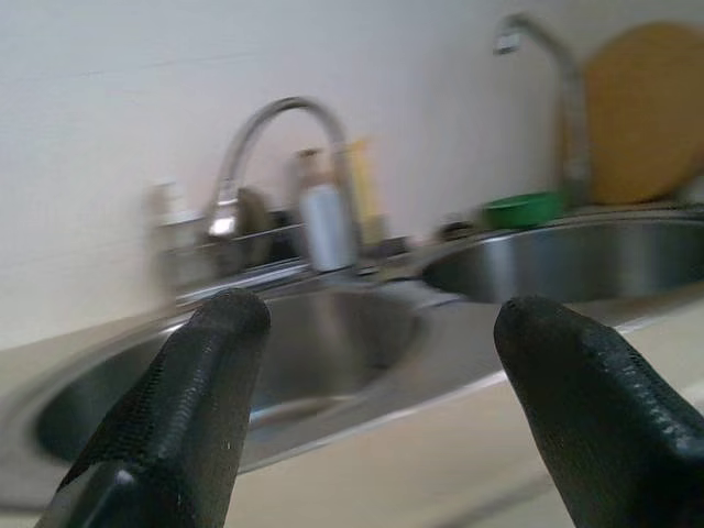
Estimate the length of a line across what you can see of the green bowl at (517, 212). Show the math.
Real span: about 13.4 cm
Edge pixels: (483, 218), (562, 206)
Span in pixels = sqrt((562 - 483)^2 + (218 - 206)^2) = 80 px
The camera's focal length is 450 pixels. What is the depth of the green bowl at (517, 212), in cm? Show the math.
Depth = focal length * real span / span in pixels = 450 * 13.4 / 80 = 75.4 cm
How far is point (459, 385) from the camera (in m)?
0.272
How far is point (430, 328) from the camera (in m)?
0.394
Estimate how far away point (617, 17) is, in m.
0.798
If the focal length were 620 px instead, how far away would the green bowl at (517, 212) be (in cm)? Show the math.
Depth = focal length * real span / span in pixels = 620 * 13.4 / 80 = 103.8 cm
